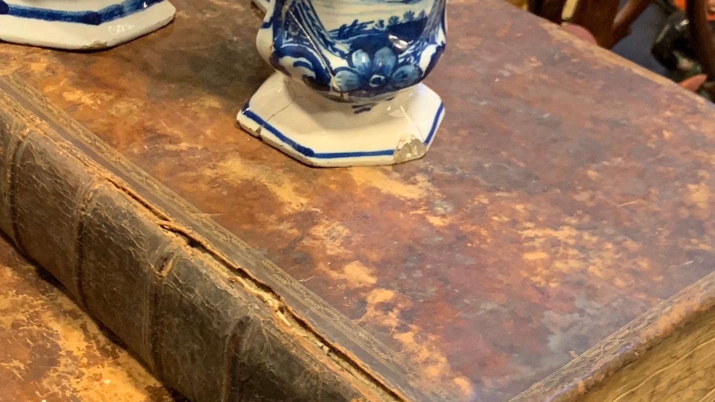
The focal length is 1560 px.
> From the camera, how far is the chipped ceramic foot near <343, 125>? Answer in centimetres.
Roughly 78 cm
> From the camera, how far is point <7, 147>? Answer in centimetres.
Roughly 79 cm
> Work out how far point <163, 344> is from the camera's viewpoint. Answer in centimetres.
Roughly 75 cm
> Range to point <394, 72>? Answer in centimetres.
Roughly 75 cm
